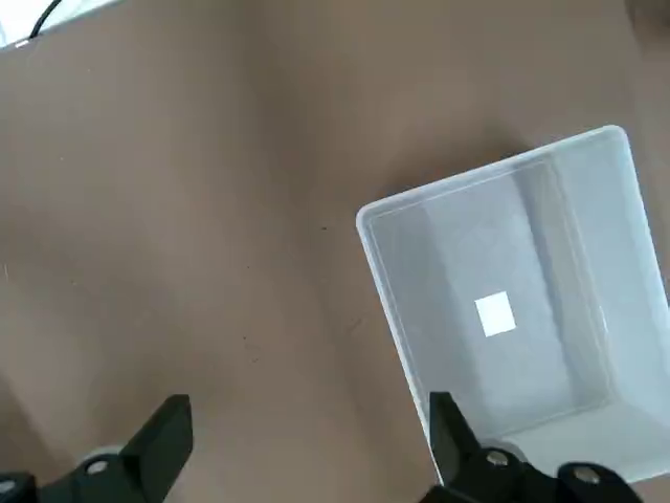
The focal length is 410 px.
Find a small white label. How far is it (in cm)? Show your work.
Position in the image: (494, 309)
Edge pixels: (490, 296), (501, 332)
Apparent size = √((501 − 490)² + (332 − 296)²) = 38 px
Actual size ≈ 4.4 cm
Distance = focal length × actual size / apparent size = 410 × 4.4 / 38 = 47.5 cm
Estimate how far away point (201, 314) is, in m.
0.464
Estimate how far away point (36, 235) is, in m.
0.456
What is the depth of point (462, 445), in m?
0.106
